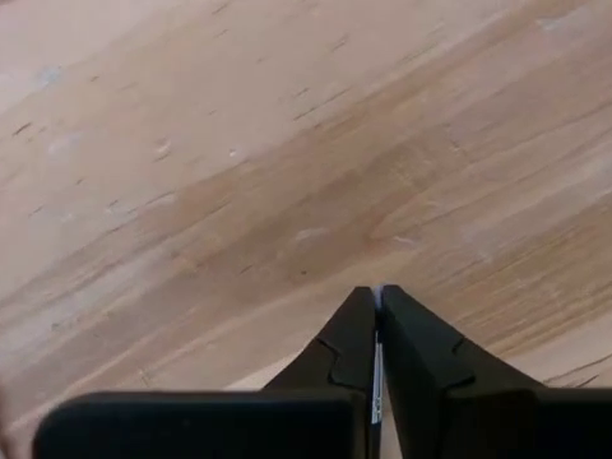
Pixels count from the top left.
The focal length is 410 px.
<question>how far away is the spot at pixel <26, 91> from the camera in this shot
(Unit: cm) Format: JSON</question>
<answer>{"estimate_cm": 9.6}</answer>
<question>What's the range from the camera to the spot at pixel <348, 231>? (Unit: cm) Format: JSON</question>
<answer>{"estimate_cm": 10.0}</answer>
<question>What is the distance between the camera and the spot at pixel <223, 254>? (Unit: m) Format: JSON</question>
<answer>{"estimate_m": 0.104}</answer>
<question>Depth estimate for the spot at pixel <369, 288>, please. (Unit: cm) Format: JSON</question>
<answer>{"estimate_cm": 10.1}</answer>
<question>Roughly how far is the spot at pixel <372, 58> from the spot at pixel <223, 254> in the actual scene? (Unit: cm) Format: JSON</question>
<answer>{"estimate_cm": 5.7}</answer>
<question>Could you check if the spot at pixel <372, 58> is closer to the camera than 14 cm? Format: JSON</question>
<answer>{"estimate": true}</answer>
